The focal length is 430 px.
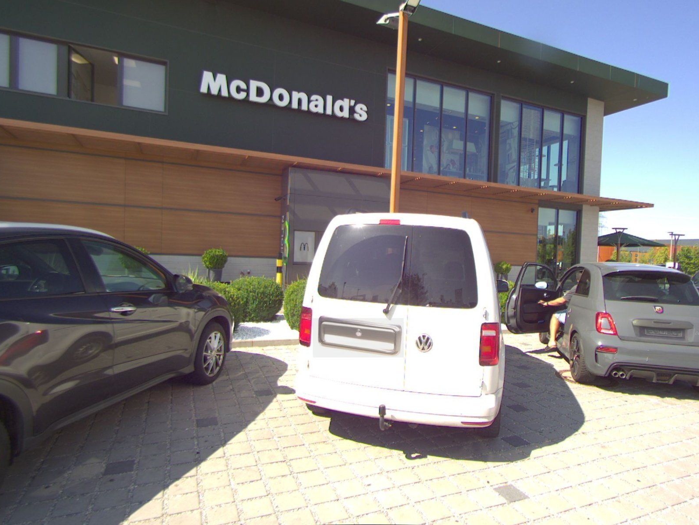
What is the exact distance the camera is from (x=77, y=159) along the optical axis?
12405 millimetres

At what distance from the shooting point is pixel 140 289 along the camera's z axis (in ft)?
12.6

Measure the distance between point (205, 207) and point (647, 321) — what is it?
12.1 metres

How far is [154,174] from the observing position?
43.0 feet

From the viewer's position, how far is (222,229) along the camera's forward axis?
1387 cm

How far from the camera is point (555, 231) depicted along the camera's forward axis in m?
19.4

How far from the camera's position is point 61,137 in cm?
1192

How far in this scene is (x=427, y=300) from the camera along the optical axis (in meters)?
3.12

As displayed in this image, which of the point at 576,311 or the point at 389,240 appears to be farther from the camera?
the point at 576,311

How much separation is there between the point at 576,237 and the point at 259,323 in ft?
56.5

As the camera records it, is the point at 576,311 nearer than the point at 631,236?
Yes

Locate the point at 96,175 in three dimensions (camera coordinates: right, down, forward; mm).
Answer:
(-7121, -2350, 12540)

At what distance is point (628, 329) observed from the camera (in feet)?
15.8

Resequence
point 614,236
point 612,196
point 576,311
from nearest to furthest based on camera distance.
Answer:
point 576,311
point 612,196
point 614,236

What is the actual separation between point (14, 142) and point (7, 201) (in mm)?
1498

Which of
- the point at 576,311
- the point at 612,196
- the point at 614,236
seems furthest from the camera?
the point at 614,236

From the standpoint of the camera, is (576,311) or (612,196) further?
(612,196)

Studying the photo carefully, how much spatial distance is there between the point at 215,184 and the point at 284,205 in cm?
221

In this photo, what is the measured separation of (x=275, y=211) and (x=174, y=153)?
3.41 meters

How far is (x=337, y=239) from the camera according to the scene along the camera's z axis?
3.83 m

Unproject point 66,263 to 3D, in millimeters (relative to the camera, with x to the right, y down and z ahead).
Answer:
(-1930, 8, 3044)

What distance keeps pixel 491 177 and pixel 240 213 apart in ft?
33.8

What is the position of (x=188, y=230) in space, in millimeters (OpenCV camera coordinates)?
(-4922, -936, 13511)
